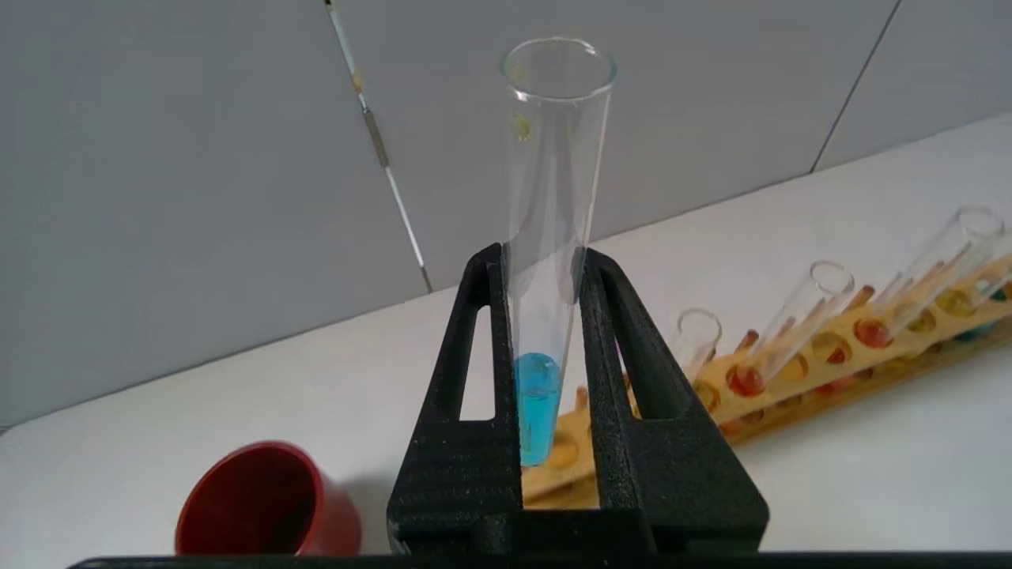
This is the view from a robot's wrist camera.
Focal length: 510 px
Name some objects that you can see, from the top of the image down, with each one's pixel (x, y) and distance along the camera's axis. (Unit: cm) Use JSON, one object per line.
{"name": "wooden test tube rack", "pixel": [834, 369], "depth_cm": 30.1}
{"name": "red cup", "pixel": [262, 498], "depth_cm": 33.9}

